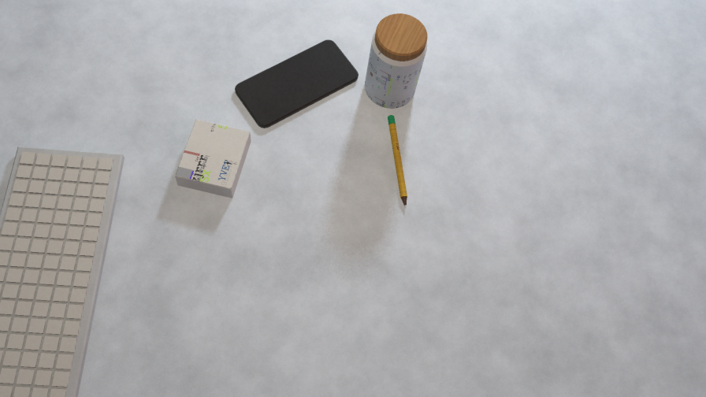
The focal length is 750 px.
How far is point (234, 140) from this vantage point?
37.19 inches

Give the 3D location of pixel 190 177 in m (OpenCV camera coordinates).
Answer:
(-0.200, -0.026, 0.918)

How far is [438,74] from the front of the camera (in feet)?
3.43

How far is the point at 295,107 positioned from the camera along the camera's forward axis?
0.99m

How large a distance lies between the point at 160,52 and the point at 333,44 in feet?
0.78

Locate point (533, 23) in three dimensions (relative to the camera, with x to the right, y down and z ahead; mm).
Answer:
(265, -258, 1098)

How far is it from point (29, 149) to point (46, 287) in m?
0.19

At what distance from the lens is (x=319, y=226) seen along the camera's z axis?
93.4 centimetres

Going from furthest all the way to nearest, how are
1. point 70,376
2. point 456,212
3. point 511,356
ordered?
point 456,212
point 511,356
point 70,376

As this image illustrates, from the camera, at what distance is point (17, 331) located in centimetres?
83.4

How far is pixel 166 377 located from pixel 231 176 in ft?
0.82

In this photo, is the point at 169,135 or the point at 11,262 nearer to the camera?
the point at 11,262

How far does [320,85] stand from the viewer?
1.01 meters

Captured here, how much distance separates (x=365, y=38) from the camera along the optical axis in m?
1.06

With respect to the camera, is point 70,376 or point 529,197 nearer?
point 70,376

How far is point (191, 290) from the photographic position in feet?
2.91

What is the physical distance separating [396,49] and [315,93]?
0.15 meters
